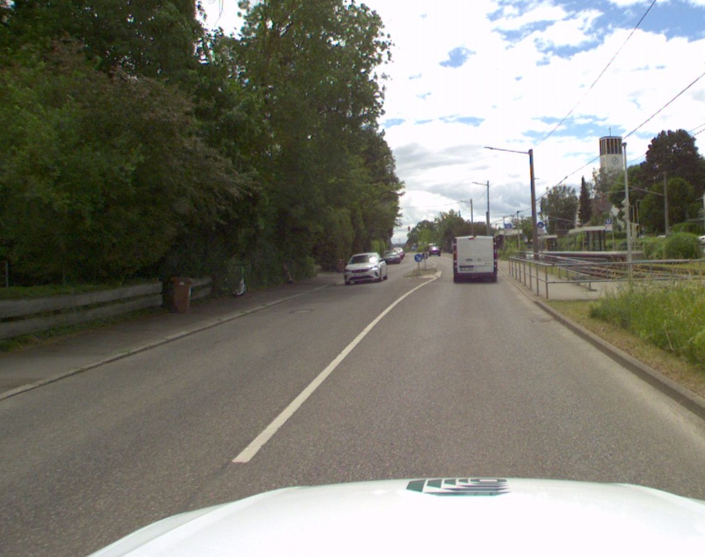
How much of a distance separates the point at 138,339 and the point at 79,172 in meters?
3.16

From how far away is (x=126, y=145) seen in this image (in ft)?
46.2

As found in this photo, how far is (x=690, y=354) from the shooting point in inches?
262

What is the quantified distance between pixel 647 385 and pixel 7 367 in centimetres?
857

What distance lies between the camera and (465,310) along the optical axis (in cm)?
1433

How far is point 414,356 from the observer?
28.2 feet

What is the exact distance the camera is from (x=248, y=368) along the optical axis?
334 inches

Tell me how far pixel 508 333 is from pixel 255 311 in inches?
339

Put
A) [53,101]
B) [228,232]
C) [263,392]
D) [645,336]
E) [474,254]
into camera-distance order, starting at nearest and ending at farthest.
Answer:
1. [263,392]
2. [645,336]
3. [53,101]
4. [228,232]
5. [474,254]

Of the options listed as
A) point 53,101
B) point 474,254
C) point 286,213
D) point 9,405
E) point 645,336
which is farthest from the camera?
point 286,213

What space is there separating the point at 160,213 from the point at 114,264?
1.47 meters

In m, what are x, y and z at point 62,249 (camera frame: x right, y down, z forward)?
(-5.95, -0.63, 14.04)

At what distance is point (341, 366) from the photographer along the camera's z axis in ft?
26.5

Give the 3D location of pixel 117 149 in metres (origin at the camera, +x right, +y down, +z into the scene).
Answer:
(-4.97, -2.80, 14.21)

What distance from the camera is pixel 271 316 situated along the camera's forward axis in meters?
15.5

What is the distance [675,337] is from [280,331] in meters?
7.44

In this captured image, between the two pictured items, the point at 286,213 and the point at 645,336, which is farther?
the point at 286,213

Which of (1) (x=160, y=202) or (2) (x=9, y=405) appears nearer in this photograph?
(2) (x=9, y=405)

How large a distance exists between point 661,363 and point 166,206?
1191 centimetres

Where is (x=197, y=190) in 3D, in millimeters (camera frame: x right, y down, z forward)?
(-3724, -2195, 15996)

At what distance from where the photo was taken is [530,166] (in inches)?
1814

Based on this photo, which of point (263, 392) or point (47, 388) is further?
point (47, 388)

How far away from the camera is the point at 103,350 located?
1075cm
